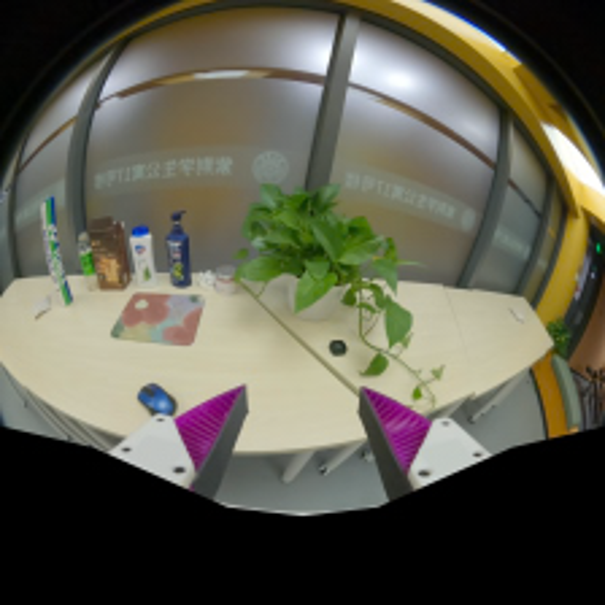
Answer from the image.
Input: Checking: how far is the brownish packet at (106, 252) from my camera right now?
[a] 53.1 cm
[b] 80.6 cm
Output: [a]
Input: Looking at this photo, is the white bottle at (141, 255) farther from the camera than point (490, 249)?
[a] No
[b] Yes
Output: [a]
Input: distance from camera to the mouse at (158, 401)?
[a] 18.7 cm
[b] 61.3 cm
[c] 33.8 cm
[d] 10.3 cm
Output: [c]
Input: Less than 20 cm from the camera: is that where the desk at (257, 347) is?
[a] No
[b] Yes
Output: [a]
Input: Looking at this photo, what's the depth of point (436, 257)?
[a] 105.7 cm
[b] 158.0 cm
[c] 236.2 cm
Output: [a]
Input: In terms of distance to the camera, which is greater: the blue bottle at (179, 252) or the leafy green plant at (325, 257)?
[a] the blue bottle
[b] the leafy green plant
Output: [a]
